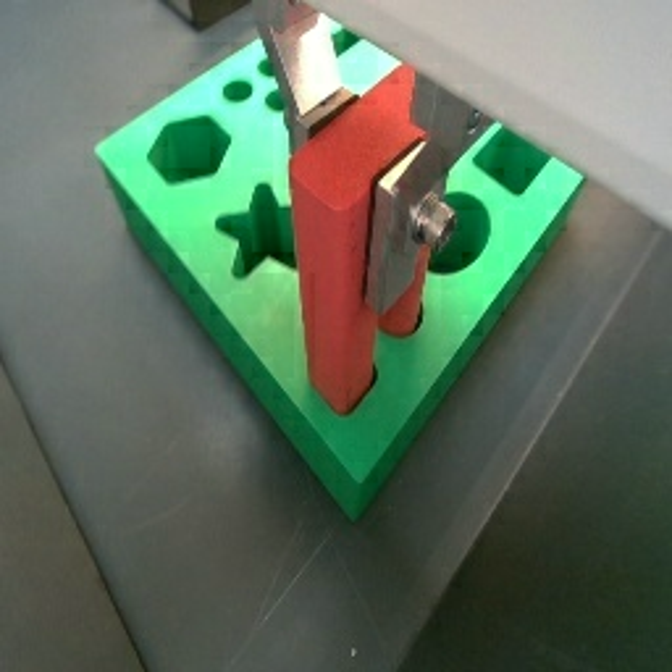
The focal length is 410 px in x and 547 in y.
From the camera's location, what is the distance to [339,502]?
8.20 inches

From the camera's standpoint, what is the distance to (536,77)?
64mm

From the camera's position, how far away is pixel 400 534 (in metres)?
0.211

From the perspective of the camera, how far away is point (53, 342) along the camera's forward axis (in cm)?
25.7

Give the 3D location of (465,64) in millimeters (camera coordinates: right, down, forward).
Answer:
(24, -35, 70)

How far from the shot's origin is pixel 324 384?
0.177 meters

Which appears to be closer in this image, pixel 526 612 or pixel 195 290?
pixel 526 612

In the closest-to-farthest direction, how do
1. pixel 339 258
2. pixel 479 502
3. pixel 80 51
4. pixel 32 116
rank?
pixel 339 258
pixel 479 502
pixel 32 116
pixel 80 51

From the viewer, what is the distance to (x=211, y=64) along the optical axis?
0.385m

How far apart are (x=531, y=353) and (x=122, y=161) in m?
0.269

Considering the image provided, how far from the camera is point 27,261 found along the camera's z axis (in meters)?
0.285

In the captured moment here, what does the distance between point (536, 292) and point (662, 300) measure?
84 millimetres

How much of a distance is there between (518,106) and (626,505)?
8.55 inches

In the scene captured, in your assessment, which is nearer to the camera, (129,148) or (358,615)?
(358,615)

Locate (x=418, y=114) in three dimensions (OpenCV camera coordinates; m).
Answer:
(0.021, -0.040, 0.097)

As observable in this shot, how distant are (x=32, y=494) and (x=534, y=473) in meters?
0.259

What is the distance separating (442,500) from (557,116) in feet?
0.588

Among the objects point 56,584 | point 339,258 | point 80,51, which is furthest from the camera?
point 80,51

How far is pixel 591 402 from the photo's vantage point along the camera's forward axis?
241mm

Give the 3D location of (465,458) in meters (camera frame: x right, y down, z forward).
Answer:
(0.076, 0.049, 0.227)

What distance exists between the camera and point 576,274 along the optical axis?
28.1 centimetres

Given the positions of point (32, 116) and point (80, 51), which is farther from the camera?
point (80, 51)

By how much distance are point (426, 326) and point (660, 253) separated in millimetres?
210
